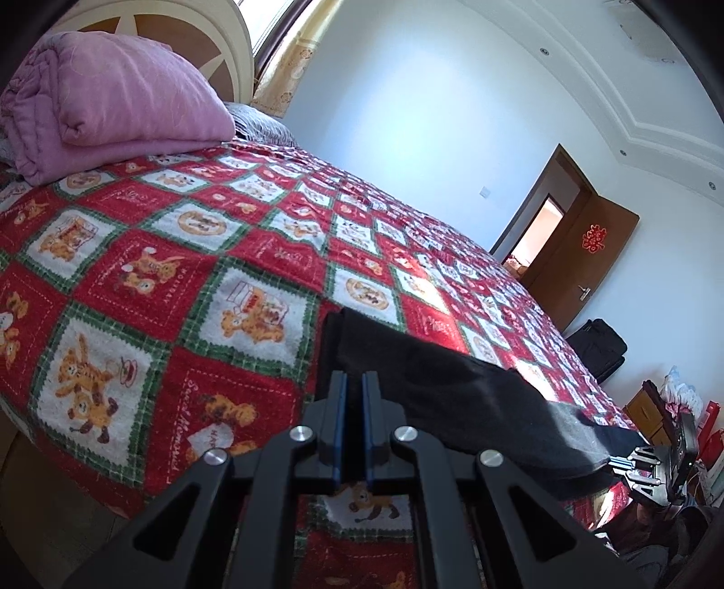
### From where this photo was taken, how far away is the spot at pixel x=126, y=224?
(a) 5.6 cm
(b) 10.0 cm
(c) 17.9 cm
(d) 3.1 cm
(c)

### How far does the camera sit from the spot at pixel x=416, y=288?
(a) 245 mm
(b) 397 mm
(b)

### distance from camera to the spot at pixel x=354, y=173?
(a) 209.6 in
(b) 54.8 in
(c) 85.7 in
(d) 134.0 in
(c)

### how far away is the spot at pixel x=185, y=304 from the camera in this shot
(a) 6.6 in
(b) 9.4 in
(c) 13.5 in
(a)

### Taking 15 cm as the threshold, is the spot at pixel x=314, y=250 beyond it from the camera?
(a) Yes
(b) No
(a)

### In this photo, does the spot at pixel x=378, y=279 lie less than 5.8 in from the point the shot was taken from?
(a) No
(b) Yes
(a)

